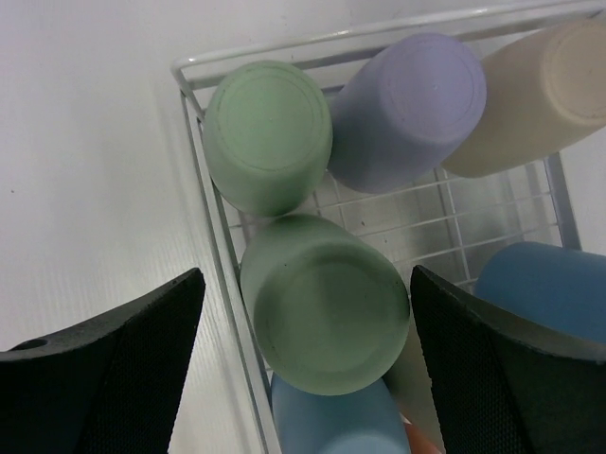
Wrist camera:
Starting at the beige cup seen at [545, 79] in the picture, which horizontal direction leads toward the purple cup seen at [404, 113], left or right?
left

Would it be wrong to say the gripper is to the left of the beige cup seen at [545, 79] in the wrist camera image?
no

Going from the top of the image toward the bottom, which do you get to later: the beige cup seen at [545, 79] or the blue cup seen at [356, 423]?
the blue cup

